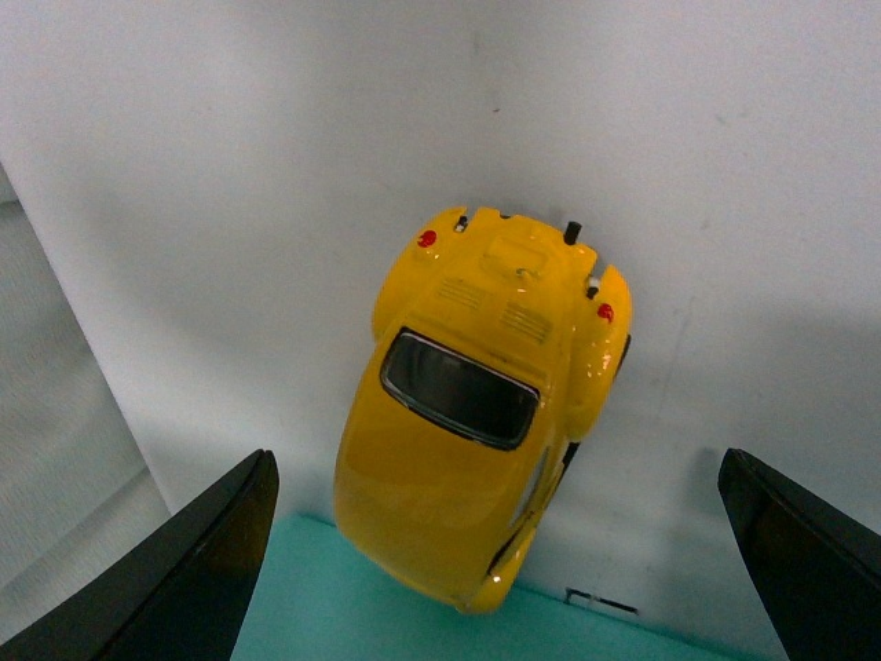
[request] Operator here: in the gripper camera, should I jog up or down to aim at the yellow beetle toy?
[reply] Move the hand up.
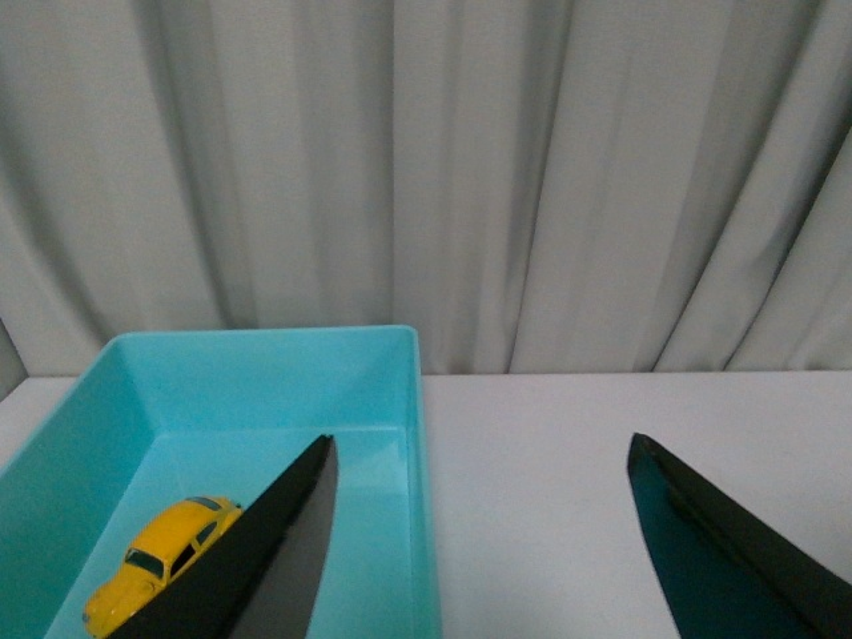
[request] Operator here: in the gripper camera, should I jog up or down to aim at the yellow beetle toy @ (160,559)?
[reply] Move the hand down.
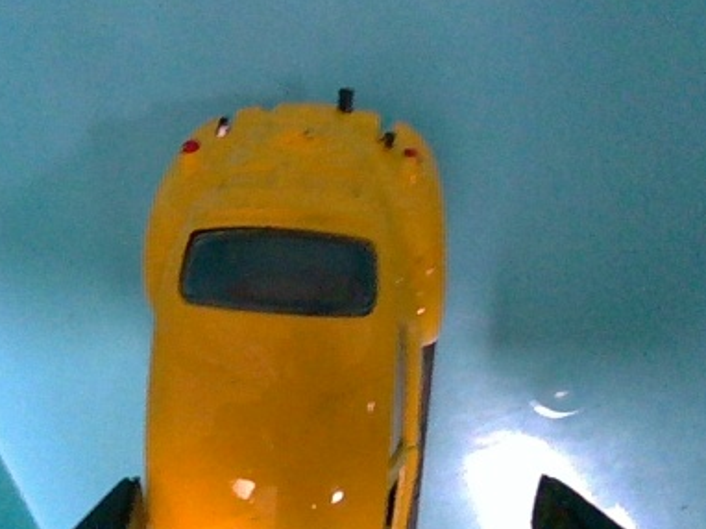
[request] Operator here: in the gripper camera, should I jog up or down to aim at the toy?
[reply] Move the hand up.
